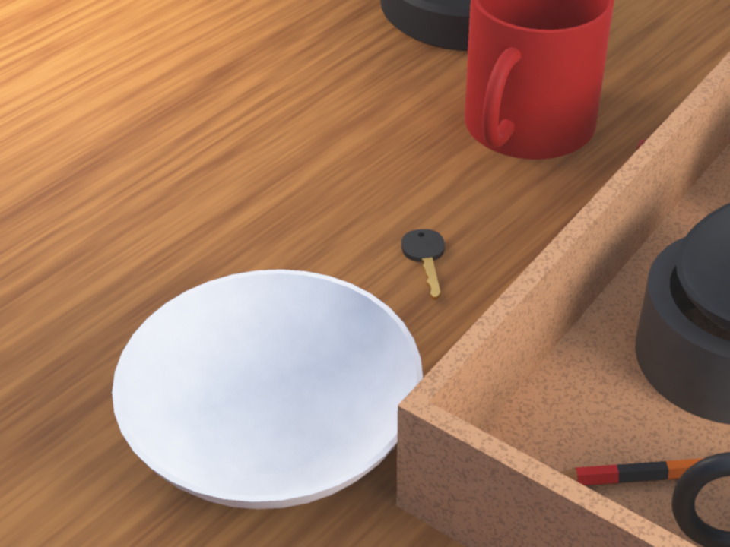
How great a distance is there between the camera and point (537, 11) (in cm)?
81.6

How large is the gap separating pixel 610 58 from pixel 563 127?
0.13 meters

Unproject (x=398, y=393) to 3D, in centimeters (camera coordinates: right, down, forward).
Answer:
(1.7, 6.1, 61.4)

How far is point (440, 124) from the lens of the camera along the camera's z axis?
0.82 meters

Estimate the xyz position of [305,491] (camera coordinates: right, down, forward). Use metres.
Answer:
(-0.027, 0.099, 0.549)

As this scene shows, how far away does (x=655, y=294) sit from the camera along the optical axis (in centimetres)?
62.7

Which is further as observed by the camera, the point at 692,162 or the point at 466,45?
the point at 466,45

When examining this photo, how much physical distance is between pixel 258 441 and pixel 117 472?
2.85 inches

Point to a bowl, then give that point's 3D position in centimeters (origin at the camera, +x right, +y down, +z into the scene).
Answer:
[265,387], at (-5.3, 6.1, 64.6)

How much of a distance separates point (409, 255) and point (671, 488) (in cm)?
21.1

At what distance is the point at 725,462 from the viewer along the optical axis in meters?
0.51

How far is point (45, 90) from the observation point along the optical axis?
858 millimetres

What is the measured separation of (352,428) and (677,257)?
0.19 metres

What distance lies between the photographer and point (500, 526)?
1.798 feet

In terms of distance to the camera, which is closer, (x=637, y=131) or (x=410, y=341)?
(x=410, y=341)

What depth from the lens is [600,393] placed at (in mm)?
642

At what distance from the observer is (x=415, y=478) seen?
569mm

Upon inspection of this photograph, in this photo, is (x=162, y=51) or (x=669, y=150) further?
(x=162, y=51)
